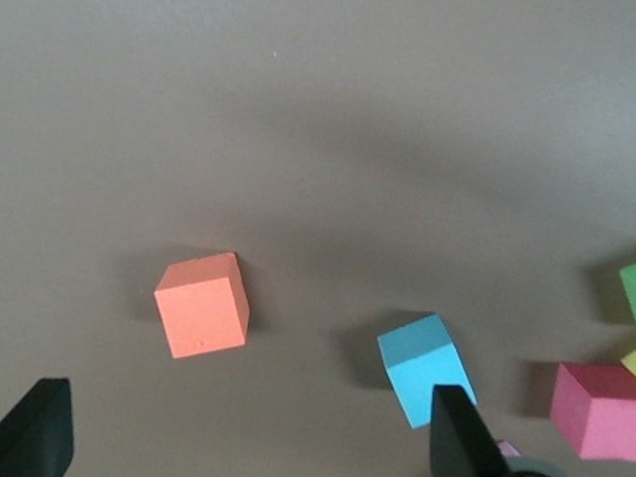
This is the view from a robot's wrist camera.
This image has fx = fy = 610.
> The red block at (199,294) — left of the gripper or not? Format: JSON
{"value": true}
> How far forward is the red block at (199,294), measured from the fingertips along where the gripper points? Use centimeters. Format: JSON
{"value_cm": 31}
